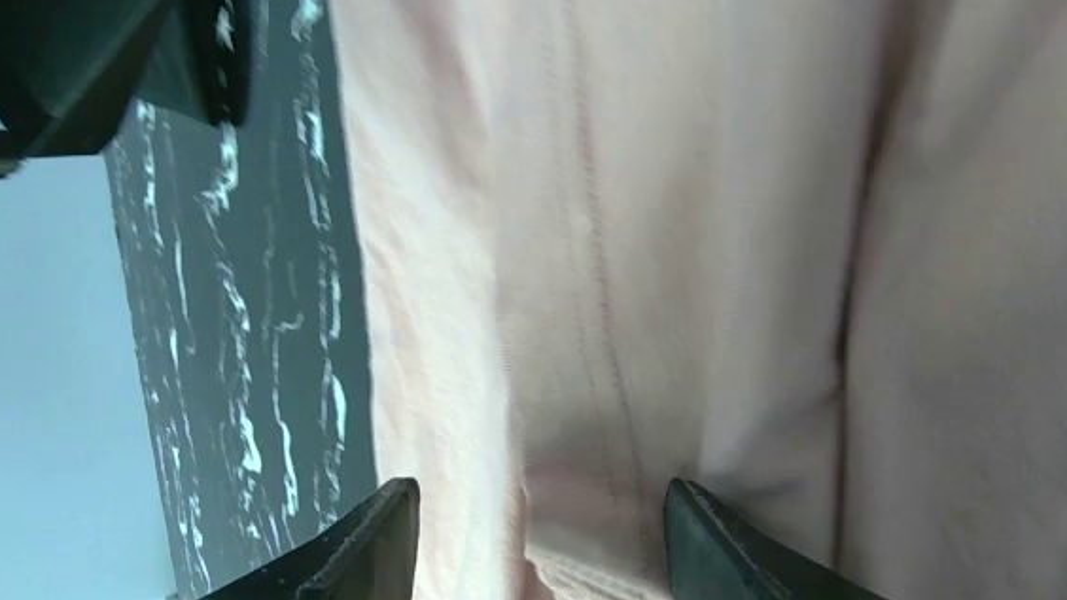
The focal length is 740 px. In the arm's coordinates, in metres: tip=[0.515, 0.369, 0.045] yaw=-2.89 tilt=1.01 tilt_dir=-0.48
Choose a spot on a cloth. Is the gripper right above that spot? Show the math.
Cloth: pixel (765, 218)
Going straight down, the gripper lands at: (562, 486)
Error right in the image ~ 0.041 m
Error up in the image ~ 0.054 m
Image right, in the arm's axes = (cos(yaw), sin(yaw)) = (cos(-2.89), sin(-2.89)) = (-0.969, -0.249)
Image up, in the arm's axes = (-sin(yaw), cos(yaw)) = (0.249, -0.969)
Move = error right * image right + error up * image up = 0.041 * (-0.969, -0.249) + 0.054 * (0.249, -0.969) = (-0.026, -0.063) m
New position = tip + move = (0.515, 0.369) + (-0.026, -0.063) = (0.489, 0.306) m
Length of the move = sqrt((-0.026)**2 + (-0.063)**2) = 0.068 m
Lined up (within 0.02 m)? 0.068 >= 0.02, so no
